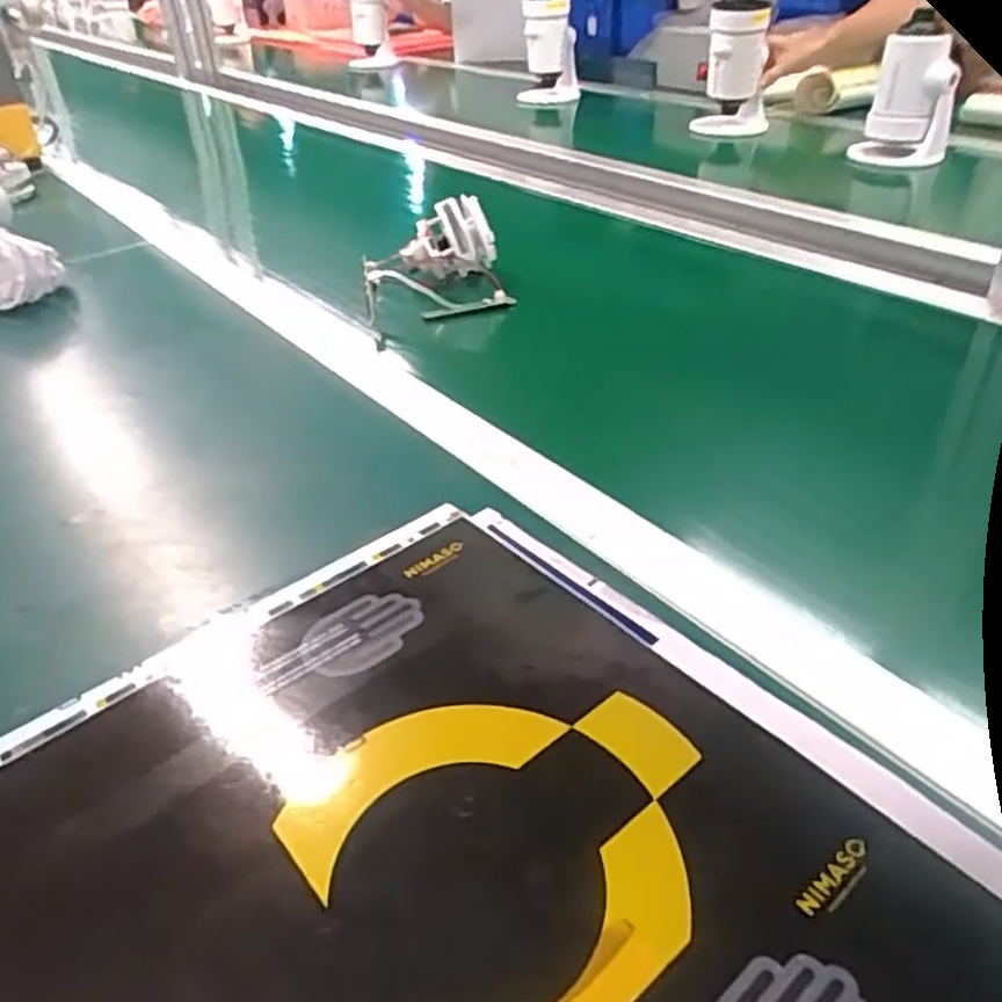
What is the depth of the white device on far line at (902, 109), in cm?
85.7
